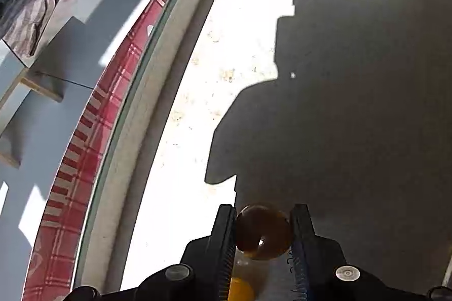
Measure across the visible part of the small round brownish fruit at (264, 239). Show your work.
True size ≈ 2.1 cm
Edges: (264, 204), (264, 260)
Size in the image = 260 - 204 = 56 px
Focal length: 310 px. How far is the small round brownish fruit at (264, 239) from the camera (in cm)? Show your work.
Distance from the camera = focal length × true size / size in the image = 310 × 2.1 / 56 = 11.6 cm
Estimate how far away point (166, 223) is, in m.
0.134
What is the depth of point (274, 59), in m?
0.159
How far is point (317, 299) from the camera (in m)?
0.071
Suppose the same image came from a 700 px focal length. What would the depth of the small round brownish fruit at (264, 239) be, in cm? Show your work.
Distance from the camera = focal length × true size / size in the image = 700 × 2.1 / 56 = 26.2 cm
